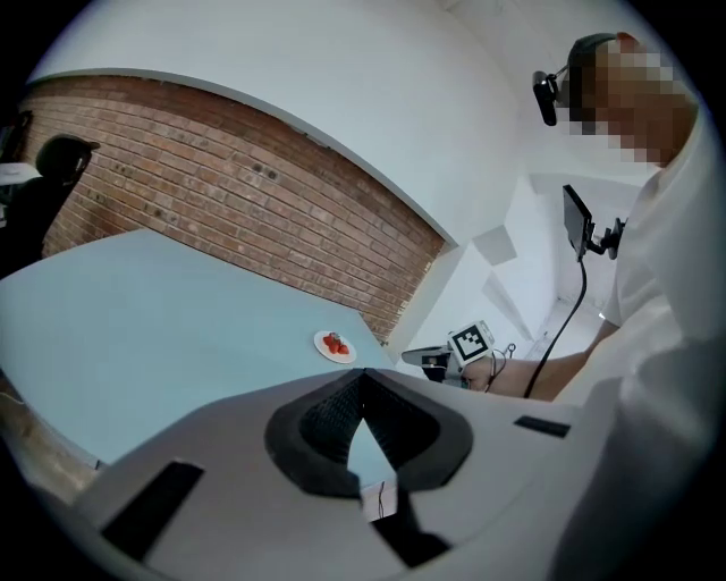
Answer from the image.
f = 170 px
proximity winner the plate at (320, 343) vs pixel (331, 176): The plate at (320, 343)
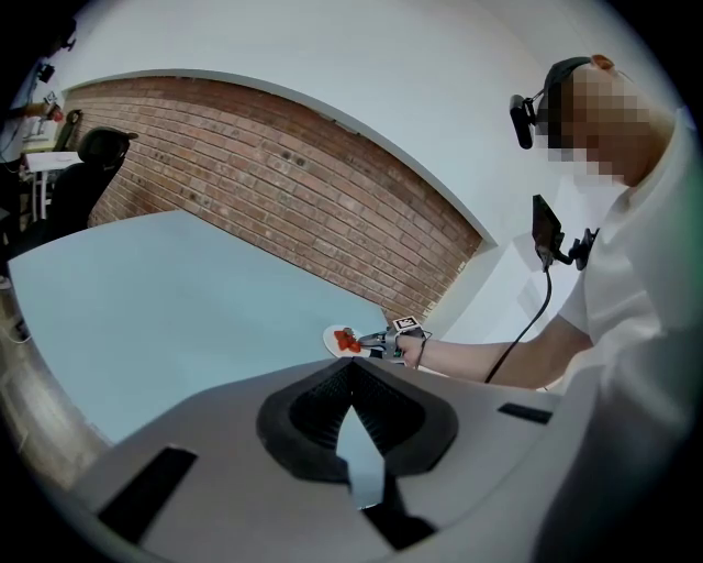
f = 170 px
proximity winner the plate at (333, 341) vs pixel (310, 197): The plate at (333, 341)
